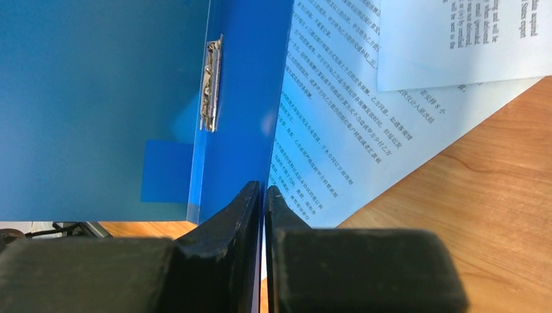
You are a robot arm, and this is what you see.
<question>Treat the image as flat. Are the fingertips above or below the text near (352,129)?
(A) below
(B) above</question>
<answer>A</answer>
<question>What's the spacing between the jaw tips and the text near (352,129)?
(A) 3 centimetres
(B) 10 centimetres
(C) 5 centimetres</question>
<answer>B</answer>
